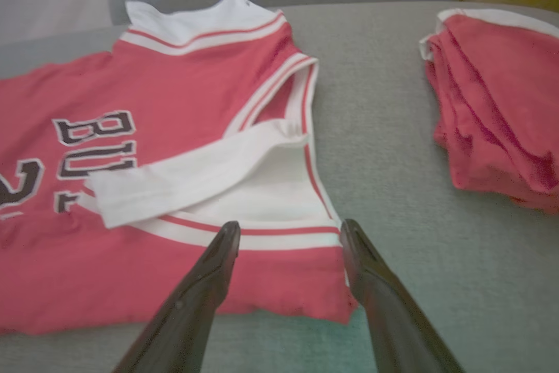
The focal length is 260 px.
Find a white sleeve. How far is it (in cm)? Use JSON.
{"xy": [146, 192], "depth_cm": 15.5}
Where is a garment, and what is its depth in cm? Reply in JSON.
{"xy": [175, 112], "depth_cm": 19.9}
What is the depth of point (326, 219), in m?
0.146
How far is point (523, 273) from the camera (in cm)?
14.6
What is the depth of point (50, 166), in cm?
18.9
